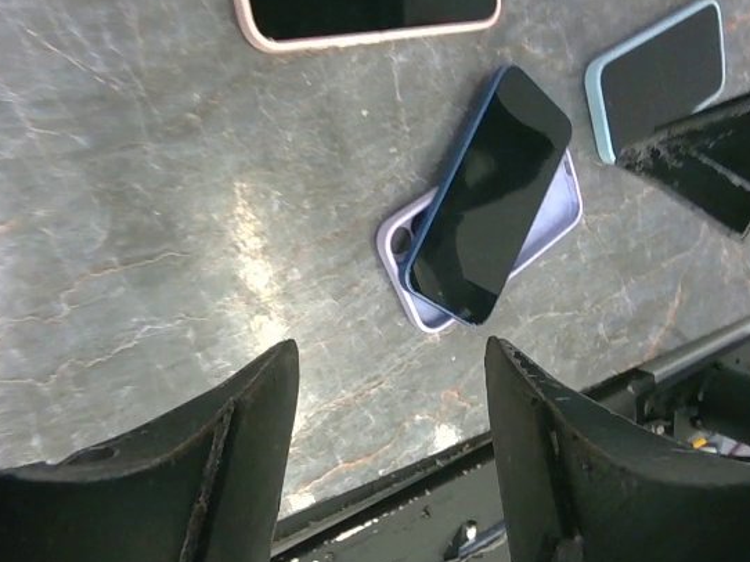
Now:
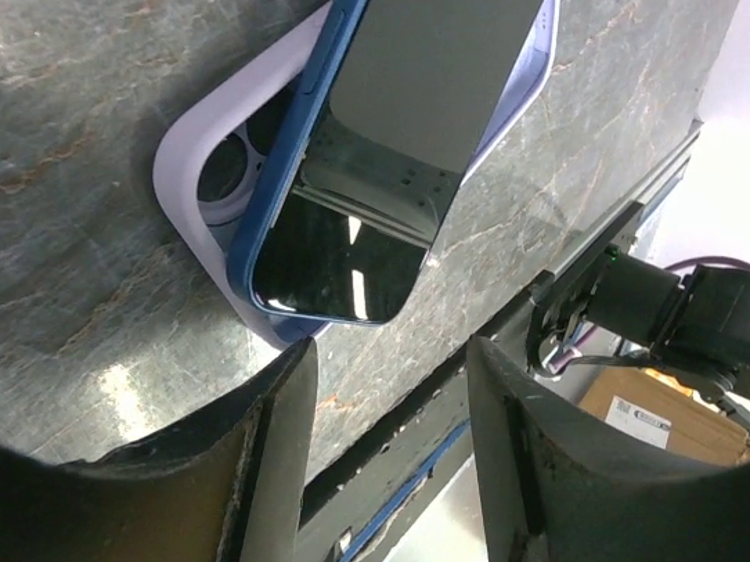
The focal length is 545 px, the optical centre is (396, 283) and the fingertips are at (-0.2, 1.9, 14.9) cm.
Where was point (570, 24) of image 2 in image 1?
[604, 190]
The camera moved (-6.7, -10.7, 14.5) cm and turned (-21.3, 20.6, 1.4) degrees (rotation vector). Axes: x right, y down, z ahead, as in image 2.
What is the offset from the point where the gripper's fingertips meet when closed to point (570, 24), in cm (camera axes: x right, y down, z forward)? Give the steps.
In image 1: (604, 190)
Lens distortion: small
Corrected for the turn = (604, 190) rotated by (21.3, -20.6, -1.4) degrees = (406, -33)
Parallax in x = 406 - 570 = -164 px
Pixels from centre = 406 - 396 = 10 px
Depth = (focal length * move right - pixels from centre * move ahead) / parallax = (545 * (-6.7) - 10 * 14.5) / (-164) = (-3651.5 - 145) / (-164) = -3796.5 / (-164) = 23.1 cm
Right of the camera ≈ 7.5 cm
Down from the camera ≈ -11.2 cm
Offset = (right, down, depth) - fingertips = (7.5, -11.2, 23.1) - (-0.2, 1.9, 14.9) = (7.7, -13.1, 8.2) cm
Between the fingers? no
